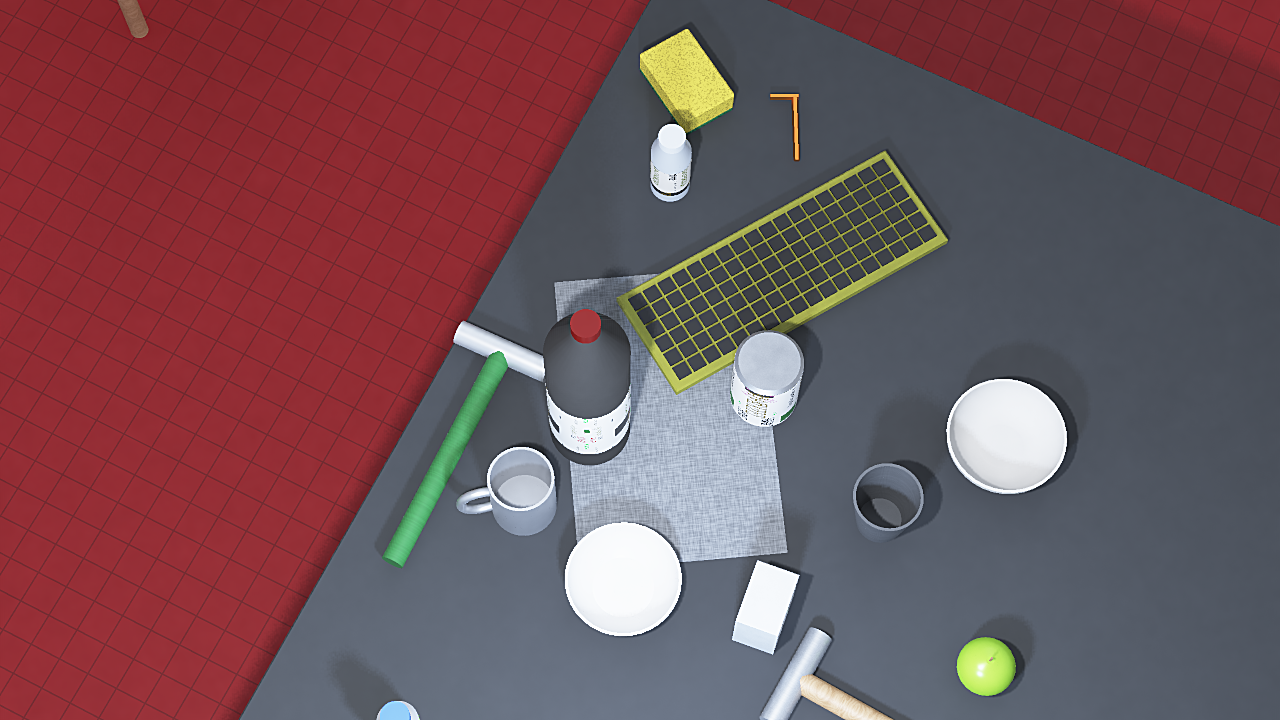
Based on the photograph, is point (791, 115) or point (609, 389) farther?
point (791, 115)

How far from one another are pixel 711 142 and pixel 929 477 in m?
0.466

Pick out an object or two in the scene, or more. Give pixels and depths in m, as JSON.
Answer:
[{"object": "cup", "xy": [886, 501], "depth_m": 2.425}, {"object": "mug", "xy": [517, 492], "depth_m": 2.426}]

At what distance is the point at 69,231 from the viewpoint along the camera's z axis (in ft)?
11.219

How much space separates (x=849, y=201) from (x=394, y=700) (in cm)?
75.4

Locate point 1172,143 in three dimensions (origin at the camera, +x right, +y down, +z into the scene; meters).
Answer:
(0.829, -0.337, 3.485)

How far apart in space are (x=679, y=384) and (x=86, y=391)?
122.7 cm

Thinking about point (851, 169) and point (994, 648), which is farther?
point (851, 169)

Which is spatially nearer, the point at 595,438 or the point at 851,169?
the point at 595,438

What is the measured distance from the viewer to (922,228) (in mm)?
2525

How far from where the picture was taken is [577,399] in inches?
88.32

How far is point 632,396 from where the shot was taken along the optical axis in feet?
8.103

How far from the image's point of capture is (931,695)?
2355mm

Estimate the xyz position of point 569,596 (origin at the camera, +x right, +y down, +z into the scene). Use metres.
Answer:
(-0.074, 0.248, 2.350)

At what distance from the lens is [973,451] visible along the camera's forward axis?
2.446 meters

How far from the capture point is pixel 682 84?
256.4 centimetres

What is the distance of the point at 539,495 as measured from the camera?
95.48 inches

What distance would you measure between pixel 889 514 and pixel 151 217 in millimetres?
1484
